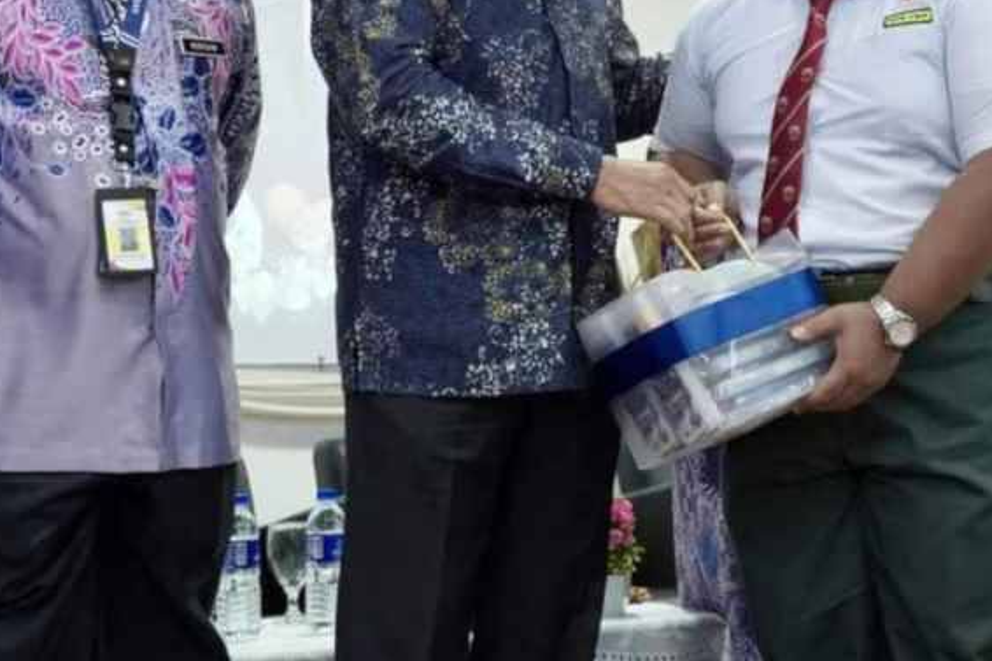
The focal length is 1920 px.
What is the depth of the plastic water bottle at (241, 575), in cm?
354.9
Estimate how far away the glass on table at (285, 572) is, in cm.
395.7
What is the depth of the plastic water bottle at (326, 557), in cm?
371.7
